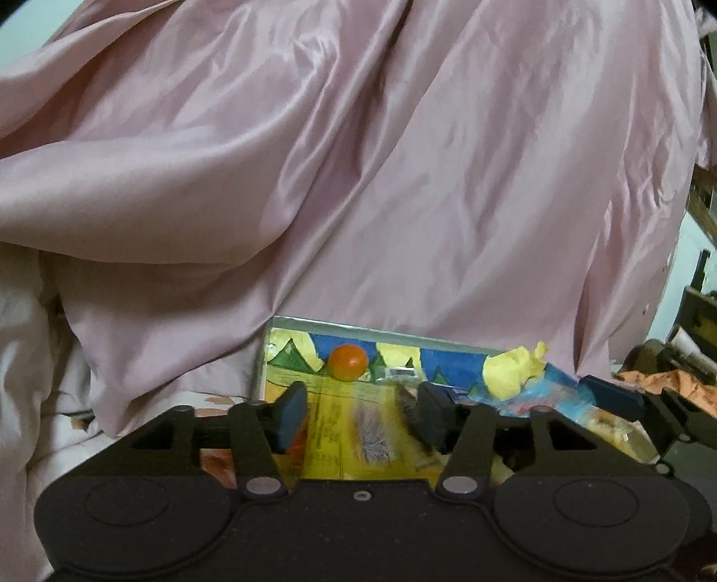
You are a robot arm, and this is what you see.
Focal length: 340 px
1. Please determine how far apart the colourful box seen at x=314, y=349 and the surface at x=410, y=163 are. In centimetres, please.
26.3 centimetres.
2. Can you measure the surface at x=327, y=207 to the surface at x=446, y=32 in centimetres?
23.5 centimetres.
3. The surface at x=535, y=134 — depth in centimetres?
37.0 centimetres.
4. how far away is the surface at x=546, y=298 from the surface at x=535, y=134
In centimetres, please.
28.5 centimetres.
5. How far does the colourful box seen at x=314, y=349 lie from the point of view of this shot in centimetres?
34.2 centimetres.
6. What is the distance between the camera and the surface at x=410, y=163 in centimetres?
40.1 centimetres.
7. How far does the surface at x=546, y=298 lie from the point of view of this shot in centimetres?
52.5 centimetres.
